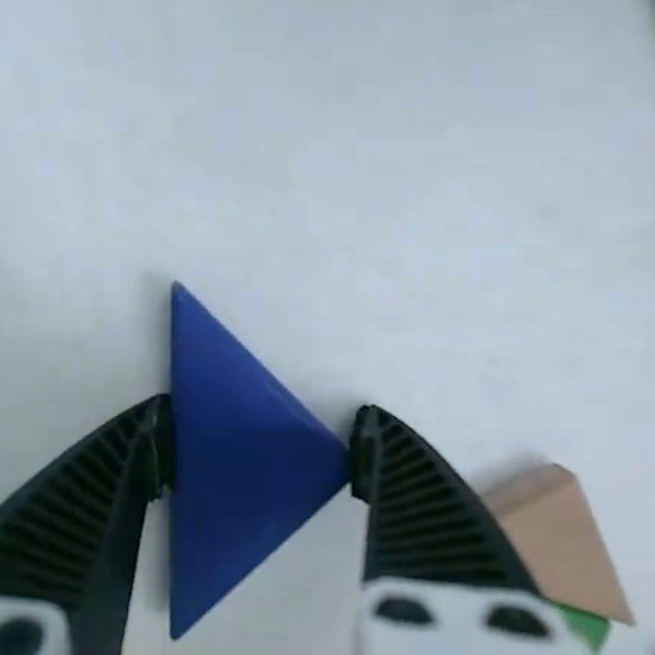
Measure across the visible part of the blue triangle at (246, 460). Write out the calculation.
True size ≈ 3.4 cm
Endpoints: (173, 460), (348, 460)
Size in pixels = 348 − 173 = 175 px
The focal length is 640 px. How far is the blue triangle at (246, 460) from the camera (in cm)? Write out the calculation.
Depth = focal length × true size / size in pixels = 640 × 3.4 / 175 = 12.4 cm
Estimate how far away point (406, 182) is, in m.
0.129
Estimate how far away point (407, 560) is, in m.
0.088
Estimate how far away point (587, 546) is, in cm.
13.6
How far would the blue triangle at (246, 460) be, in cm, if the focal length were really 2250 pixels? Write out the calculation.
Depth = focal length × true size / size in pixels = 2250 × 3.4 / 175 = 43.7 cm
